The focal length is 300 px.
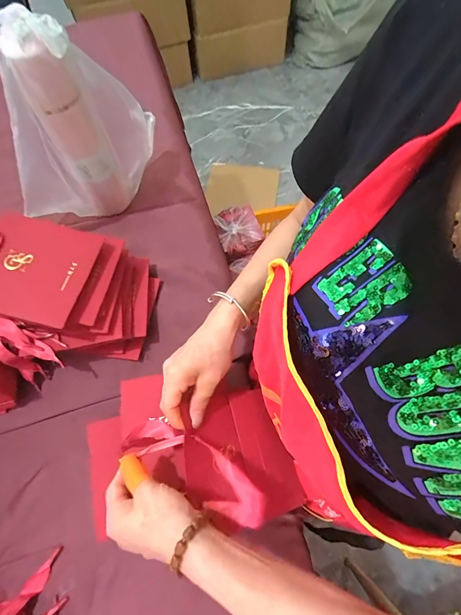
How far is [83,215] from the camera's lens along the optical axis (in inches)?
22.28

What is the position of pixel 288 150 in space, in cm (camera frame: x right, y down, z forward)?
(35.6, -95.0, 191.8)

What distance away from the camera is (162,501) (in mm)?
246

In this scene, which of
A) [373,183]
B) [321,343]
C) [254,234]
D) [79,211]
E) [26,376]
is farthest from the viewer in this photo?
[254,234]

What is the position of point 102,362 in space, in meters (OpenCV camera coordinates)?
(-0.193, 0.086, 0.456)

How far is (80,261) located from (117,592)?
1.359ft

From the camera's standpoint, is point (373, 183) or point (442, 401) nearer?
point (442, 401)

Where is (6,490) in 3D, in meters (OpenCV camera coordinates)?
(-0.300, 0.246, 0.393)

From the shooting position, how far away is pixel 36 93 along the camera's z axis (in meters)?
0.384

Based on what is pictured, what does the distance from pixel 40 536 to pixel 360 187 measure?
51.5 cm

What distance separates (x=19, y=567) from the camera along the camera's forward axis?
1.165 ft

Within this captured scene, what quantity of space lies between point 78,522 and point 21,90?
1.752ft

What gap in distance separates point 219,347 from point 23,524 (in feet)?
1.163

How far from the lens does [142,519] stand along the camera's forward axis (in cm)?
23.8

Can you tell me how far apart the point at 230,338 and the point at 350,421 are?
17.0cm

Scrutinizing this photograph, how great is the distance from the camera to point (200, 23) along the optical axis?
1966 millimetres

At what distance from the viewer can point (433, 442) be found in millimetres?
138

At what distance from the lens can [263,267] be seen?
1.179ft

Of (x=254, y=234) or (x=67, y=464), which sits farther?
(x=254, y=234)

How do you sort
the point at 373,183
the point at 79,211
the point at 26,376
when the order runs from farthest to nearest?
the point at 79,211
the point at 26,376
the point at 373,183

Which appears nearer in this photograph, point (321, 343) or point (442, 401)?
point (442, 401)

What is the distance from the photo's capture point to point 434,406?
0.480 ft

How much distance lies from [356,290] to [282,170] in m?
1.850
